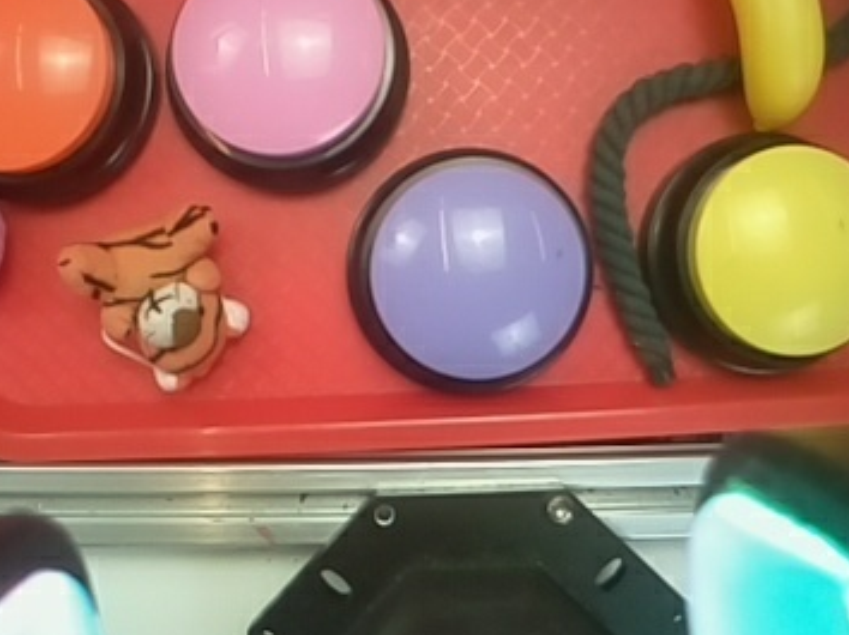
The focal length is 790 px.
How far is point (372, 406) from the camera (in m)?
0.284
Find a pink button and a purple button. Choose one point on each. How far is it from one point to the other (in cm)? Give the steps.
Pink button: pixel (288, 53), depth ≈ 26.0 cm
Purple button: pixel (473, 267), depth ≈ 25.9 cm
Difference across the image ≈ 9.3 cm
Depth difference = 26.0 - 25.9 = 0.1 cm
Straight-line distance = √(difference across the image² + depth difference²) = √(9.3² + 0.1²) = 9.3 cm
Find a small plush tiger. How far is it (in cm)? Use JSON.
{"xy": [161, 300], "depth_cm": 26.4}
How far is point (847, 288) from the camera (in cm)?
25.7
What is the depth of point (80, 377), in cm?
28.5
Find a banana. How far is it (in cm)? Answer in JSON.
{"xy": [761, 8], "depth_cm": 25.8}
